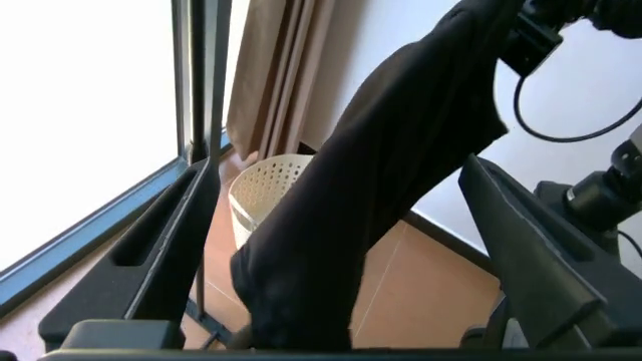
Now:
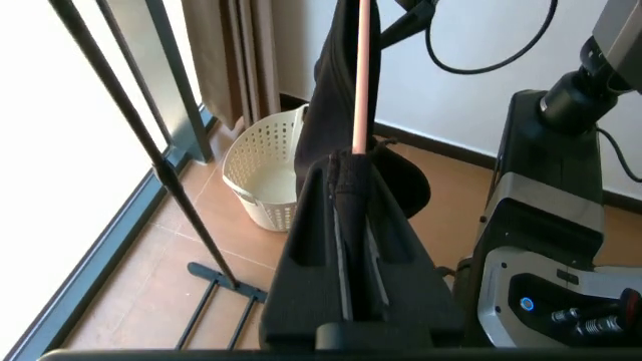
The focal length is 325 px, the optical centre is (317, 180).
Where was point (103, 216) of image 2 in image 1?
[88, 204]
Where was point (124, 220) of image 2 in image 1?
[108, 214]
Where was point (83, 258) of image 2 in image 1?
[50, 240]
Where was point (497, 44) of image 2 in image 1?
[513, 148]
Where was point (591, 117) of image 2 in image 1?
[616, 217]
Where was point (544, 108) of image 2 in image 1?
[571, 199]
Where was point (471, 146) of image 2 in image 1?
[468, 240]
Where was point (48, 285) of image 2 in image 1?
out of view
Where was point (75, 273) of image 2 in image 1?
[34, 254]
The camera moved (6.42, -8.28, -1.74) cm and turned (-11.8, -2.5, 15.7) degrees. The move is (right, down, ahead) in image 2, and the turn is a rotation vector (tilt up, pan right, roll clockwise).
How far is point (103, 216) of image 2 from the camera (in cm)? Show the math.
Match in image 1: (88, 204)
Lens distortion: small
Without the rotation = (88, 204) rotated by (11.8, 2.5, -15.7) degrees = (117, 195)
Parallax in y = 195 − 216 = -21 px
Pixels from centre = 195 − 180 = 15 px
Depth = (focal length × move down − pixels from centre × move ahead) ÷ parallax = (325 × (-8.28) − 15 × (-1.74)) ÷ (-21) = (-2691 − (-26.1)) ÷ (-21) = -2664.9 ÷ (-21) = 126.9 cm
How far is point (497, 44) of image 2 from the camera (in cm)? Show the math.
Match in image 1: (513, 148)
Lens distortion: small
Without the rotation = (513, 148) rotated by (11.8, 2.5, -15.7) degrees = (519, 17)
Parallax in y = 17 − 44 = -27 px
Pixels from centre = 17 − 180 = -163 px
Depth = (focal length × move down − pixels from centre × move ahead) ÷ parallax = (325 × (-8.28) − (-163) × (-1.74)) ÷ (-27) = (-2691 − 283.62) ÷ (-27) = -2974.62 ÷ (-27) = 110.2 cm
